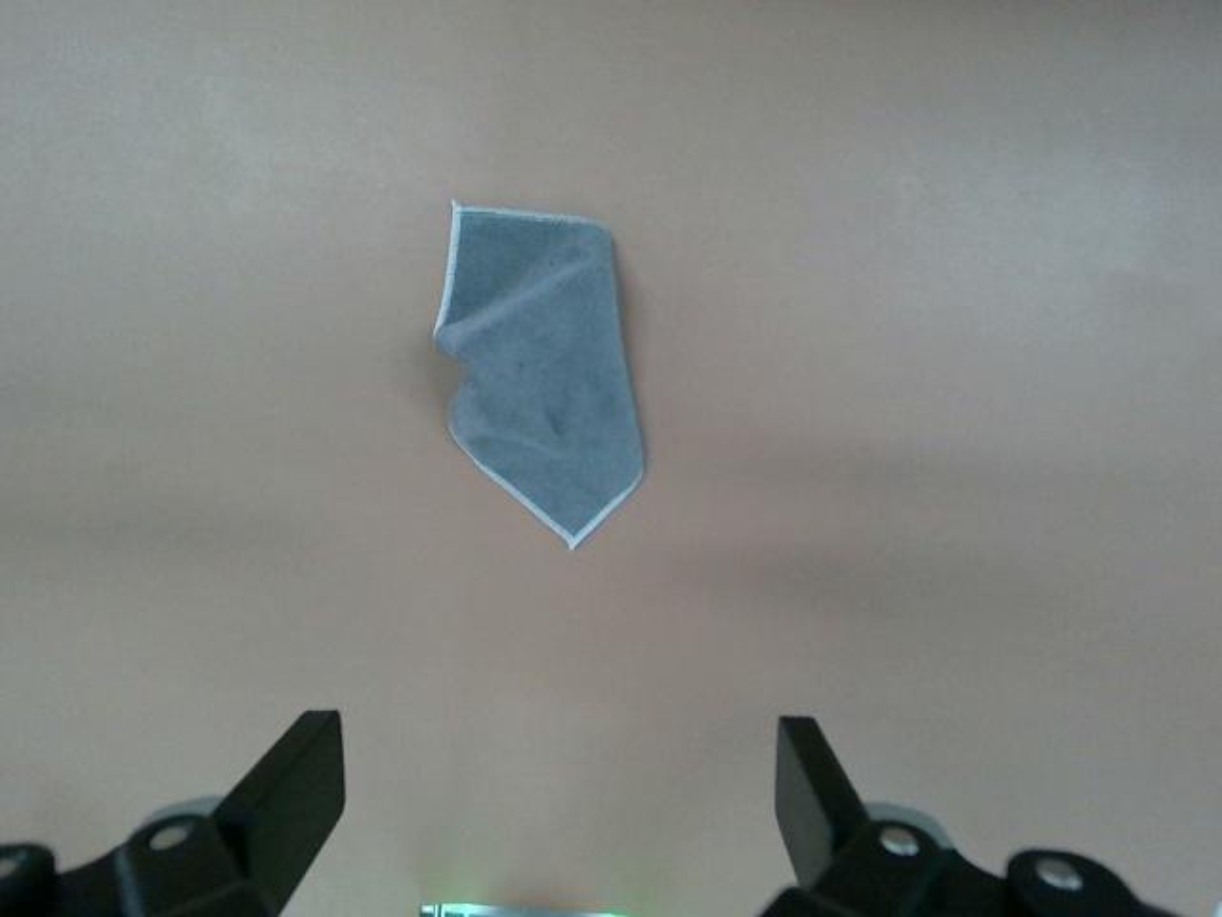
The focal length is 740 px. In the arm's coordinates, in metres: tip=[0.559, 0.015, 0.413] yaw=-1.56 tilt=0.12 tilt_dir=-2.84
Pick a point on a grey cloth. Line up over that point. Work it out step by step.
Grey cloth: pixel (541, 409)
Going straight down, the gripper lands at: (577, 420)
Offset right in the picture ≈ -0.027 m
Offset up in the picture ≈ 0.009 m
Picture right, in the arm's axes = (cos(yaw), sin(yaw)) = (cos(-1.56), sin(-1.56)) = (0.011, -1.000)
Picture up, in the arm's axes = (-sin(yaw), cos(yaw)) = (1.000, 0.011)
Move = offset right * picture right + offset up * picture up = -0.027 * (0.011, -1.000) + 0.009 * (1.000, 0.011) = (0.009, 0.027) m
Goal = tip + move = (0.559, 0.015) + (0.009, 0.027) = (0.568, 0.042) m
Distance to move = sqrt(0.009^2 + 0.027^2) = 0.028 m
Lined up already (within 0.02 m)? 0.028 >= 0.02, so no
